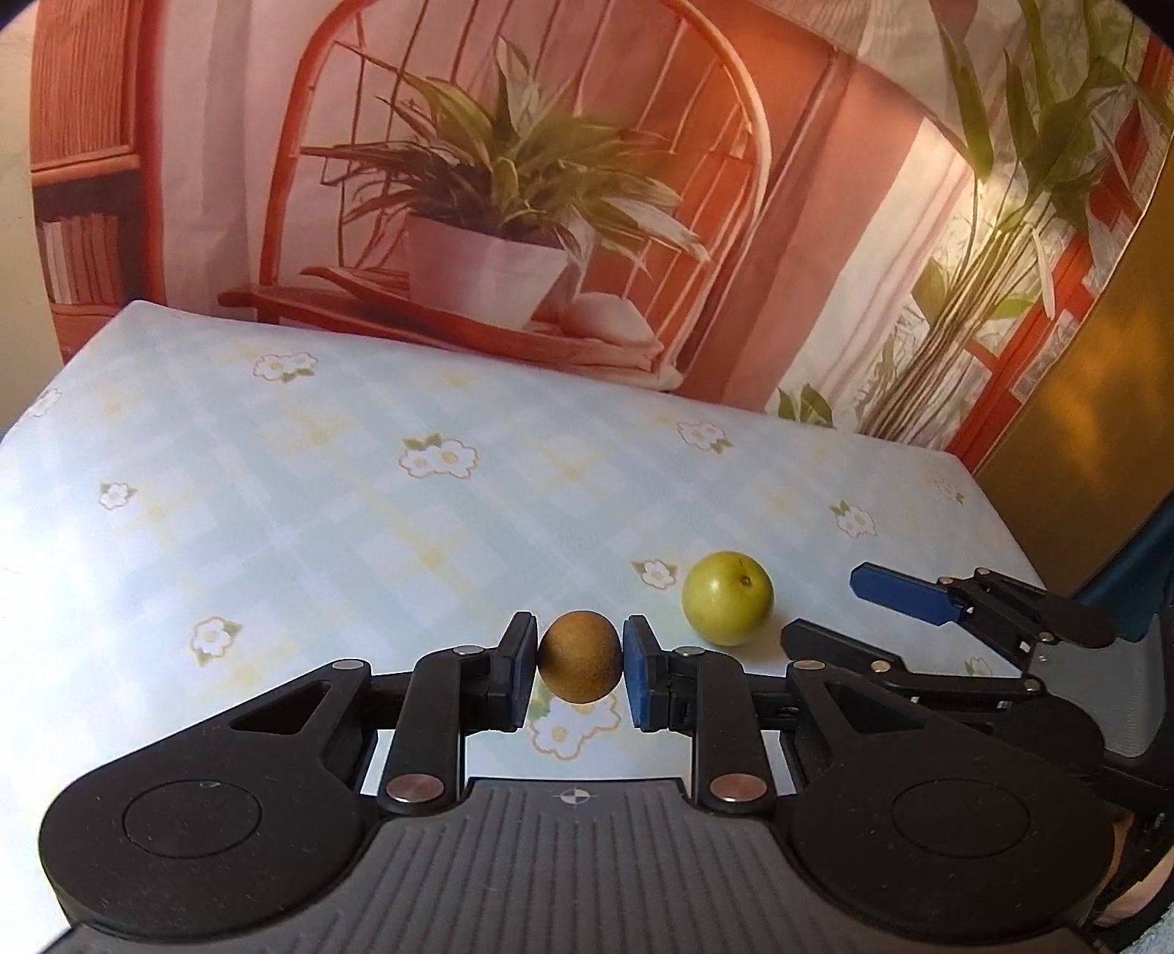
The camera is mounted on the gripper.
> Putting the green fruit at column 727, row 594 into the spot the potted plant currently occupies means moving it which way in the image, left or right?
Left.
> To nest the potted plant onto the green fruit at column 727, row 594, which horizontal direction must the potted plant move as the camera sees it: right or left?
Right.
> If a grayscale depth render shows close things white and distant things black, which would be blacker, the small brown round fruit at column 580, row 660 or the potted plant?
The potted plant.
